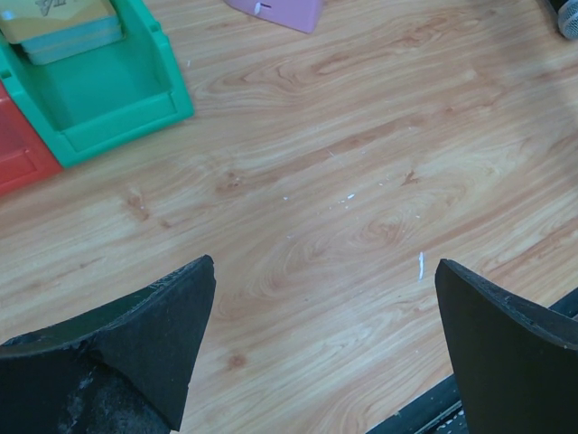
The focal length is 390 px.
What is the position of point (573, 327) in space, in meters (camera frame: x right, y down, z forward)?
(0.063, 0.025, 0.080)

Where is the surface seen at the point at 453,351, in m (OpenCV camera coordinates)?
(0.055, 0.045, 0.124)

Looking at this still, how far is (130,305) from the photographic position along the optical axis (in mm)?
99

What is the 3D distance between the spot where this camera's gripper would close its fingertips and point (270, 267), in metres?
0.237

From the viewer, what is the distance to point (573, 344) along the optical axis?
0.224ft

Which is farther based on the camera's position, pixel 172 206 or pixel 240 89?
pixel 240 89

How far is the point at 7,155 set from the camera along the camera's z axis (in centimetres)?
32.6

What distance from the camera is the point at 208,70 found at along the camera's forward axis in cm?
42.1

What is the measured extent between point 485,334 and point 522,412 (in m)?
0.023

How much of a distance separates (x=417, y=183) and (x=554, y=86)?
0.893 ft

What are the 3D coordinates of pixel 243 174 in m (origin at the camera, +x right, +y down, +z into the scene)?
(-0.045, -0.043, 0.400)

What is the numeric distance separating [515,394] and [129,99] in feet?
1.332

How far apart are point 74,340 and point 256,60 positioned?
40.7 centimetres

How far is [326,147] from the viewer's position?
0.422 meters

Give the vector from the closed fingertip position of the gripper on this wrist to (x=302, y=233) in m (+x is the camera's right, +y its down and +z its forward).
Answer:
(0.001, -0.002, 0.245)

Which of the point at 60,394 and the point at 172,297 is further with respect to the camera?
the point at 172,297

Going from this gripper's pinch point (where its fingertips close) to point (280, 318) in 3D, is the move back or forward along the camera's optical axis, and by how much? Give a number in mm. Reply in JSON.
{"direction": "forward", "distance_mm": 222}

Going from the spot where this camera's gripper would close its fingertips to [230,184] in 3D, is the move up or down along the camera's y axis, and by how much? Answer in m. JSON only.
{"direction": "up", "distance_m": 0.051}

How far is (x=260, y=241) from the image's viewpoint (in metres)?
0.386

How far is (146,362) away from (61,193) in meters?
0.325

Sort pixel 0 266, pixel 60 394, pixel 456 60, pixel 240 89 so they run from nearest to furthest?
pixel 60 394
pixel 0 266
pixel 240 89
pixel 456 60

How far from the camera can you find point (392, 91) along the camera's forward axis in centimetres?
45.3

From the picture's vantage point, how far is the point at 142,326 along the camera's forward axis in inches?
3.71

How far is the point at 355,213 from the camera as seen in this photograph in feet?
1.339

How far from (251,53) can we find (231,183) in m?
0.152

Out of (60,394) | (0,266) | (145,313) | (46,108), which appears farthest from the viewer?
(46,108)

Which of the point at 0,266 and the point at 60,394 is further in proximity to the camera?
the point at 0,266
